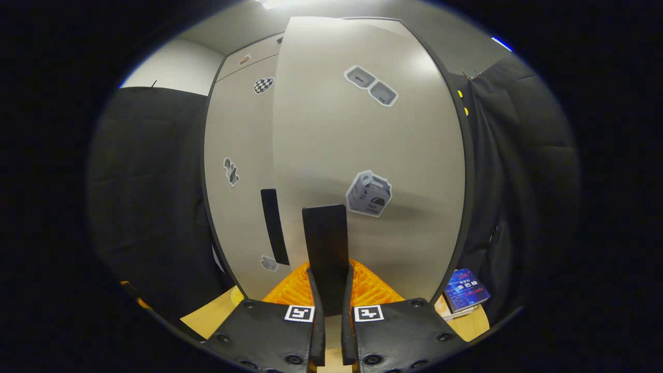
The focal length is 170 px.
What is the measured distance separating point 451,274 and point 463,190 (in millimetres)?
177

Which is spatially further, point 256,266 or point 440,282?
point 256,266

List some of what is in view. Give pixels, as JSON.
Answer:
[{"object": "blue book", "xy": [466, 296]}]

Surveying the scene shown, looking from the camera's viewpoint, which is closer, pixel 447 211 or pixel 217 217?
pixel 447 211

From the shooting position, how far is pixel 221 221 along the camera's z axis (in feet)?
0.980

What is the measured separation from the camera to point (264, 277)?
0.304m

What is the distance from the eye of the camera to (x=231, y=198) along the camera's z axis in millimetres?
281

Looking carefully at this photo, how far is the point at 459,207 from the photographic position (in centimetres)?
19.7

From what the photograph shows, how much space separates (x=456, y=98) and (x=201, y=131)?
1.678 ft

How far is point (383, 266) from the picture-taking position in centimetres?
22.9

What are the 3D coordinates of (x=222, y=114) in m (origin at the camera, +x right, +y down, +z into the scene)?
(-0.233, -0.182, 0.261)

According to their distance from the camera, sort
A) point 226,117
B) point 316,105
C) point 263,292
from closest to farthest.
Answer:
point 316,105
point 226,117
point 263,292

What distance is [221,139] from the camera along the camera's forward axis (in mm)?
268

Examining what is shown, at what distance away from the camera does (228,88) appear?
25.1 cm

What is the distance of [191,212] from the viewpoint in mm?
699

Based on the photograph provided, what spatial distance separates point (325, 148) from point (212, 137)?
264 millimetres

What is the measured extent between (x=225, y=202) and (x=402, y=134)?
341mm

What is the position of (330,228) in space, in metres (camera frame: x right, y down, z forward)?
(-0.002, 0.039, 0.146)
